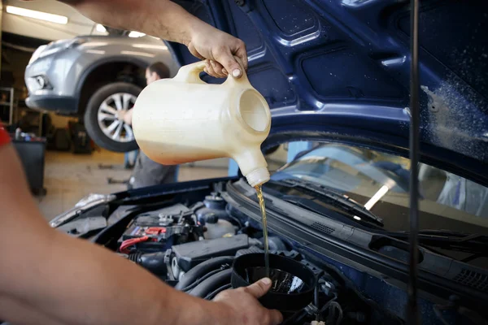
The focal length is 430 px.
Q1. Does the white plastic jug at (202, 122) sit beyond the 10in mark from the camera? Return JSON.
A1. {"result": true}

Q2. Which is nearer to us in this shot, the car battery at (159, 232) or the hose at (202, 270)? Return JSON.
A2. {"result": "hose"}

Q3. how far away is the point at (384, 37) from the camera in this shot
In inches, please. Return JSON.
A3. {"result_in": 32.3}

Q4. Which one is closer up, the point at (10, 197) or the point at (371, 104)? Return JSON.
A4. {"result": "point at (10, 197)"}

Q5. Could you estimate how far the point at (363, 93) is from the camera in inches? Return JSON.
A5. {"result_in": 38.2}

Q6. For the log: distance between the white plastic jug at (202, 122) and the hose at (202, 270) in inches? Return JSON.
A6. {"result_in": 12.7}

